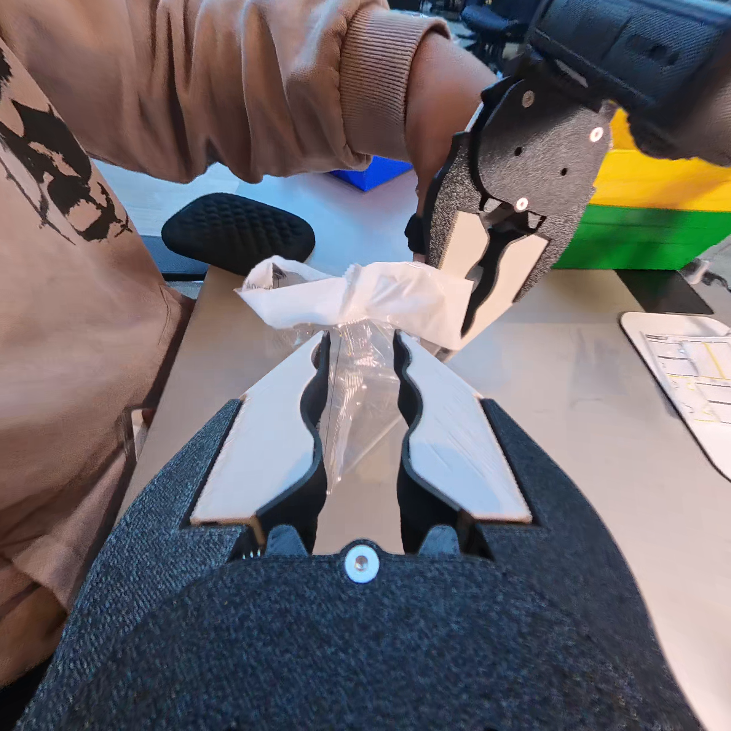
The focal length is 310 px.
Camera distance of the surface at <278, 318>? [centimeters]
About 16.3 centimeters.
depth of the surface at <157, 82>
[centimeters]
About 25.4 centimeters.
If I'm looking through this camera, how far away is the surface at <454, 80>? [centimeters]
About 18.2 centimeters.
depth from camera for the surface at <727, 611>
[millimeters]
About 230 millimeters.
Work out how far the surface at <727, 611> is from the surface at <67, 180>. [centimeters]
About 60.2 centimeters.
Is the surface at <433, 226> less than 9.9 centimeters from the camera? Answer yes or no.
No.
